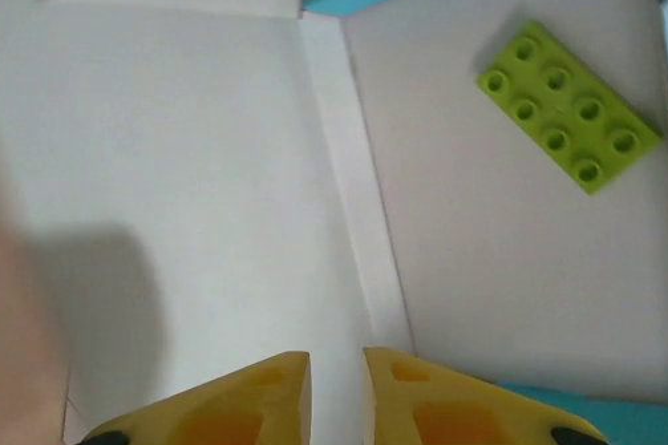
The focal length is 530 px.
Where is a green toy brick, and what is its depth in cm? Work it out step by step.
Location: (584, 126)
Endpoints: (505, 48), (626, 166)
Apparent size = √((626 - 505)² + (166 - 48)²) = 169 px
True size ≈ 6.2 cm
Distance = focal length × true size / apparent size = 530 × 6.2 / 169 = 19.4 cm
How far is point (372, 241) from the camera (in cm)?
27.2
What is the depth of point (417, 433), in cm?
6.3
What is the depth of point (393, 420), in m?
0.066
